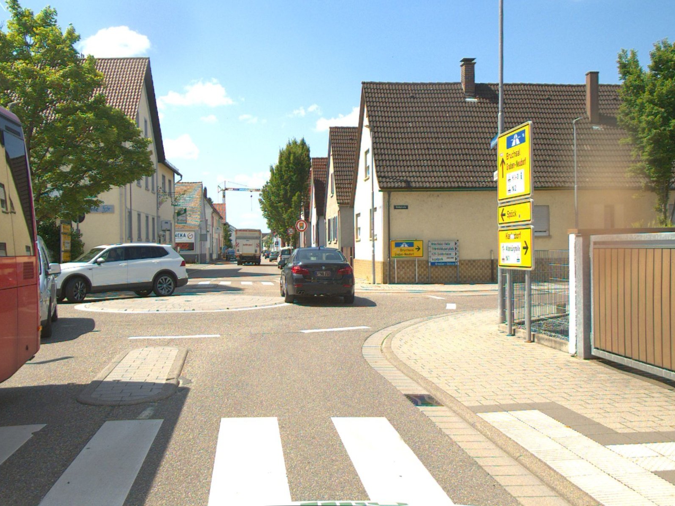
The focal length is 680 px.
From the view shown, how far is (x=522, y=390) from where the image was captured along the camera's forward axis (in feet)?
24.2

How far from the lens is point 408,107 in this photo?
31.5m

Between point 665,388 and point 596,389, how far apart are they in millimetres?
740

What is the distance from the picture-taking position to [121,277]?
2044 cm

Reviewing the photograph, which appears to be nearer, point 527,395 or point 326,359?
point 527,395

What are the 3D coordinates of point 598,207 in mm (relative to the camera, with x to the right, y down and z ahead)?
(11250, -1884, 29751)

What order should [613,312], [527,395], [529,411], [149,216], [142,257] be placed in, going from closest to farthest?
1. [529,411]
2. [527,395]
3. [613,312]
4. [142,257]
5. [149,216]

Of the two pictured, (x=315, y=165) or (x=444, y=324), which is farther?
(x=315, y=165)

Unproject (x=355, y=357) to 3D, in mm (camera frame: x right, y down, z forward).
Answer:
(258, 1414, 9688)

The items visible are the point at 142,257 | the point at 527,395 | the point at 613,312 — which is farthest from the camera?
the point at 142,257

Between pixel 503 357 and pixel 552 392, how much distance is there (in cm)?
216

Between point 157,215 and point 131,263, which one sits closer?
point 131,263

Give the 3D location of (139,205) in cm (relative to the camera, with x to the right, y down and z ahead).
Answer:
(-1302, -300, 4439)

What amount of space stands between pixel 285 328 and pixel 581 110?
24.5 m

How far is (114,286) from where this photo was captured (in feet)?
66.5

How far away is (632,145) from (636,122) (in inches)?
214

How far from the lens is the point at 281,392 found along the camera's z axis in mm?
7410

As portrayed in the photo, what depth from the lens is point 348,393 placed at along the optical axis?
729 cm

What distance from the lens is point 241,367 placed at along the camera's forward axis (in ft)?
28.7

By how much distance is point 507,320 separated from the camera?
12321mm

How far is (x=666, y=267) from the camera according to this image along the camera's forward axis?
301 inches

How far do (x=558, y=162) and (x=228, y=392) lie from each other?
85.1 ft

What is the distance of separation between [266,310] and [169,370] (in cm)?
790
